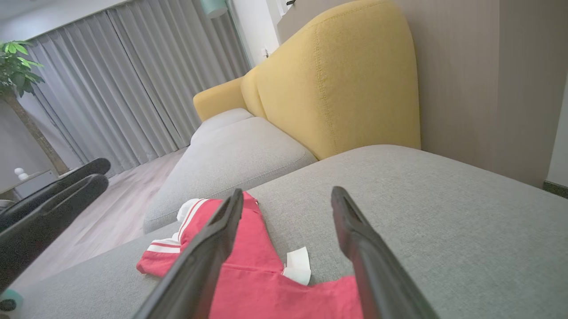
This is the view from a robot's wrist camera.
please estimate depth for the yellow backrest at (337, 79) around 21.2in
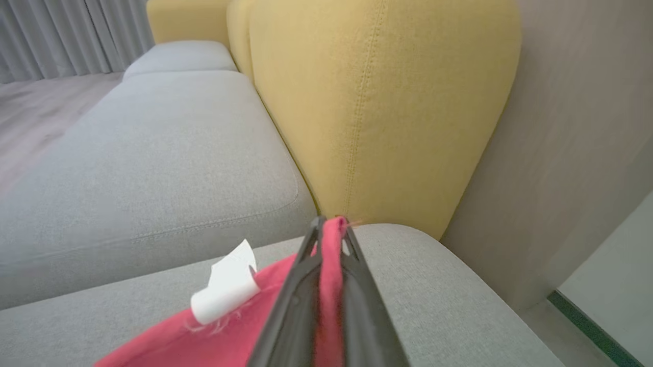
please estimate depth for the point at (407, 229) around 15.3in
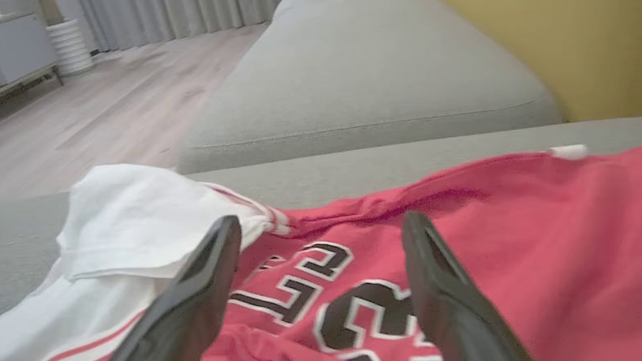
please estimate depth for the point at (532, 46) around 25.4in
